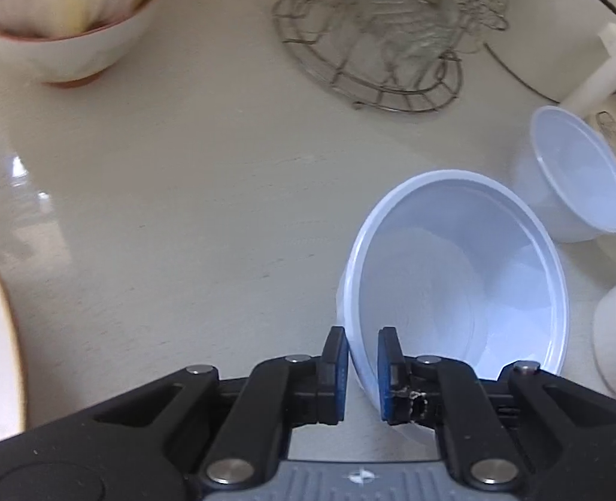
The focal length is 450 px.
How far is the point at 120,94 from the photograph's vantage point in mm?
248

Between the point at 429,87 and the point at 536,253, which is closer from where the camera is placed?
the point at 536,253

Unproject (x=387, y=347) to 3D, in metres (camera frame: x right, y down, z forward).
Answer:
(0.022, 0.028, 0.124)

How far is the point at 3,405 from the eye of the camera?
0.400ft

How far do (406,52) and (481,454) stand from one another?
0.805ft

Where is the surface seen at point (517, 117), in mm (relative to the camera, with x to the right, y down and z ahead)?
(189, -121, 363)

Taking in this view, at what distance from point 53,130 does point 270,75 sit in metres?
0.149

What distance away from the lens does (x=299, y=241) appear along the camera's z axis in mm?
244

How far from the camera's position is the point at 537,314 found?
18.6 cm

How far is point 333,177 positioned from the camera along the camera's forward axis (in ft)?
0.884

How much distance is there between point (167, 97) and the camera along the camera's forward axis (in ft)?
0.846

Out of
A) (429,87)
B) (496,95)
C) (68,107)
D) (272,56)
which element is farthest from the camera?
(496,95)

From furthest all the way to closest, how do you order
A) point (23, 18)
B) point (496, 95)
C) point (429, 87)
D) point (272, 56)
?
point (496, 95)
point (429, 87)
point (272, 56)
point (23, 18)

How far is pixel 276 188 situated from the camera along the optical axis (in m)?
0.254

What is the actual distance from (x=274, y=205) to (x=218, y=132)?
0.058 metres

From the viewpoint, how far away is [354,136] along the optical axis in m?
0.289

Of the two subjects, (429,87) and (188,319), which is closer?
(188,319)

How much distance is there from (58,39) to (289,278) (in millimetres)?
171

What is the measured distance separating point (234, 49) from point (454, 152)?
0.580ft

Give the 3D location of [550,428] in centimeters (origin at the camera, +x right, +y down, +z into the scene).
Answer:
(4.2, 3.2, 6.6)

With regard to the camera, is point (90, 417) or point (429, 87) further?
point (429, 87)

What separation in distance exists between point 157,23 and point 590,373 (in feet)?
1.318

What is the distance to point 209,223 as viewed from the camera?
23.3cm
